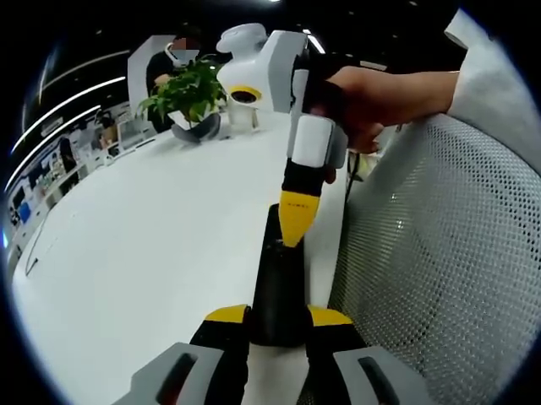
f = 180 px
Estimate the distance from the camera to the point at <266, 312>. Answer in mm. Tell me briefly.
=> Maybe 105 mm.
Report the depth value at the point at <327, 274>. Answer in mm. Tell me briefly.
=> It's about 153 mm away.
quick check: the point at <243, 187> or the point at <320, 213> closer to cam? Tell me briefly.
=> The point at <320, 213> is closer.
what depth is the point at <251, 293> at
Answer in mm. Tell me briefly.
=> Estimated at 139 mm.
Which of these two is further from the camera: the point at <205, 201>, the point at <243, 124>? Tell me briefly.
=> It would be the point at <243, 124>.
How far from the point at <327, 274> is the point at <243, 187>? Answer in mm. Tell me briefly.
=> Roughly 183 mm.
